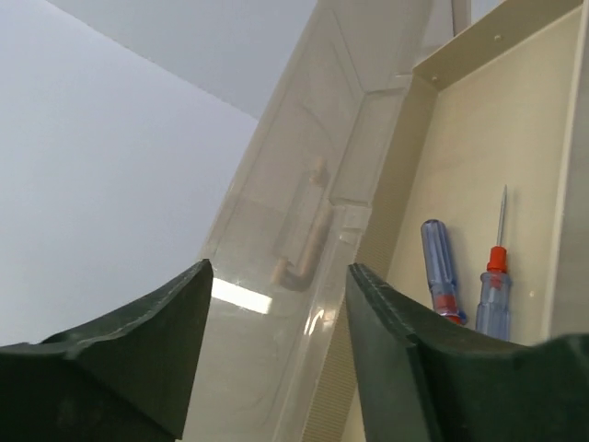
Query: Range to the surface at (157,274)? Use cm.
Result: 65.2 centimetres.
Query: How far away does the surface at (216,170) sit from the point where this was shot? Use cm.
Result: 72.6 centimetres.
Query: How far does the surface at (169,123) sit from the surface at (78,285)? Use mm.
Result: 338 millimetres.
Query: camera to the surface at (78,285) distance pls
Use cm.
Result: 59.9 centimetres.
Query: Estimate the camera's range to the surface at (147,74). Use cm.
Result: 69.9 centimetres.
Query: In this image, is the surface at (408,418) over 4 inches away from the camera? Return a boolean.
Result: False
